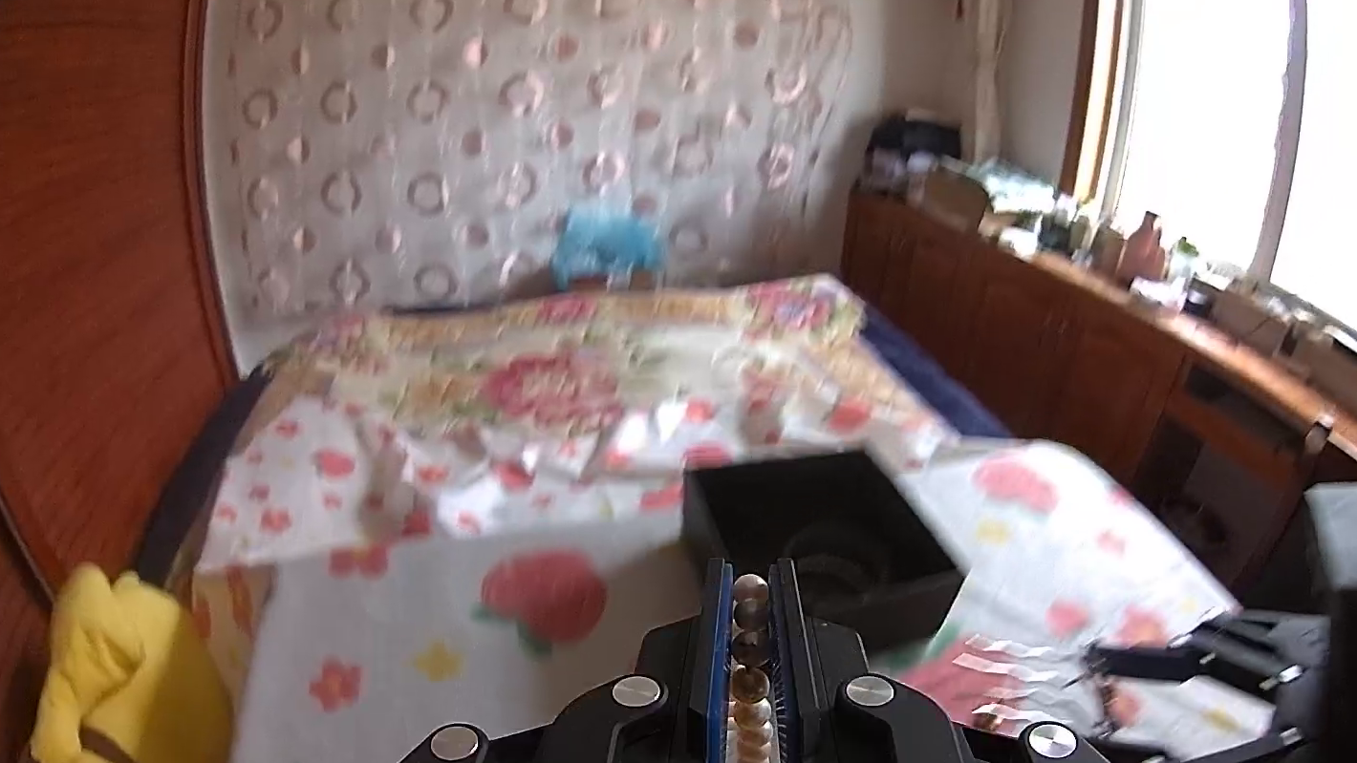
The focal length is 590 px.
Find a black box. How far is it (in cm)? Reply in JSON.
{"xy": [872, 567], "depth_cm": 36.9}
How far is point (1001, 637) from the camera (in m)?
0.329
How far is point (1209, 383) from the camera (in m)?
1.082
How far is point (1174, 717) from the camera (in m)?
0.268
